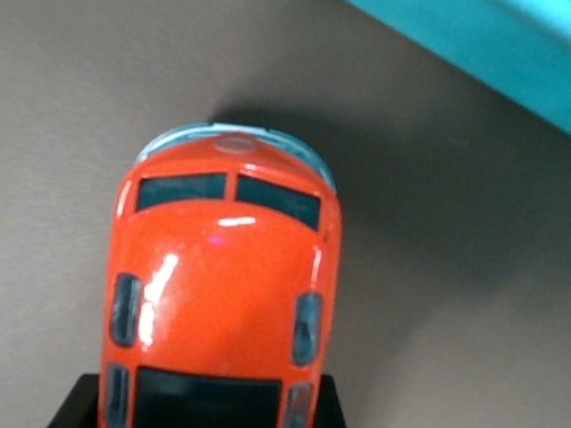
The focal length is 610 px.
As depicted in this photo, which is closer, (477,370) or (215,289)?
(215,289)

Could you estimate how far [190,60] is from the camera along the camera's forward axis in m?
0.172

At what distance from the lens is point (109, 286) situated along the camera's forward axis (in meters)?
0.121

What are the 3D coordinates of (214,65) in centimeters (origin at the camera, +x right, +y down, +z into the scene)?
(-2.1, -4.3, 17.3)

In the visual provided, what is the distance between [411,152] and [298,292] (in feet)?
0.255

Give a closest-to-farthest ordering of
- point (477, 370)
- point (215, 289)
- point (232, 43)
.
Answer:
point (215, 289), point (232, 43), point (477, 370)

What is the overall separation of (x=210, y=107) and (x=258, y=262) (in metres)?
0.074

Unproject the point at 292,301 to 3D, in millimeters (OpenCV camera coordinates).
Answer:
(1, 17, 117)

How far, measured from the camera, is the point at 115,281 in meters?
0.119

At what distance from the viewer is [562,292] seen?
18.8 cm

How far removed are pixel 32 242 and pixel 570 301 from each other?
0.539 feet

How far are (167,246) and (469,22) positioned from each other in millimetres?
76

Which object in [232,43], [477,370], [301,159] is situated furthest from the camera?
[477,370]

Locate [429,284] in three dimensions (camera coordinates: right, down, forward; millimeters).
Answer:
(43, 21, 187)

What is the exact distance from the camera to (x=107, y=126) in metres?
0.175

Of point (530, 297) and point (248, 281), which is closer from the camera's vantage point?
point (248, 281)

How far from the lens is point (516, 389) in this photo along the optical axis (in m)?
0.194

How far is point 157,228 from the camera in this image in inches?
4.56

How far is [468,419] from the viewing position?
0.195 m

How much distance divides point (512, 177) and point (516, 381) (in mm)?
64

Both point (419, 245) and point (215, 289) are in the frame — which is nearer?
point (215, 289)

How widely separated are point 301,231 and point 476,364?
0.334ft

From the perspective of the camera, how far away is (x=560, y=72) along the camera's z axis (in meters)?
0.122
